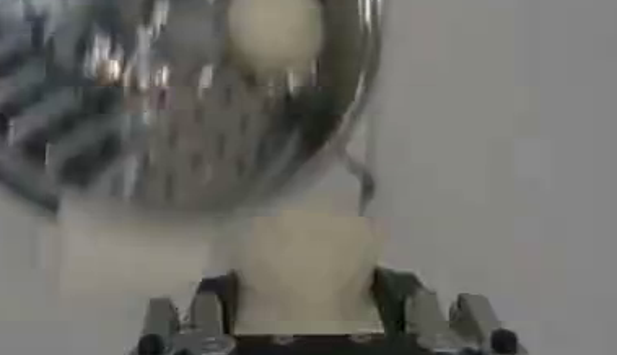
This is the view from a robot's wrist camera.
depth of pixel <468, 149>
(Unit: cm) 52.5 centimetres
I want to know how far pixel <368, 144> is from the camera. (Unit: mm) 622 millimetres
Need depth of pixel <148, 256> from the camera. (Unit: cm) 27.6 centimetres
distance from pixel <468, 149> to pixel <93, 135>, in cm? 35.2 centimetres
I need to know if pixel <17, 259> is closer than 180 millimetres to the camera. No
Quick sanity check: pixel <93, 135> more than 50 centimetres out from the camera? No
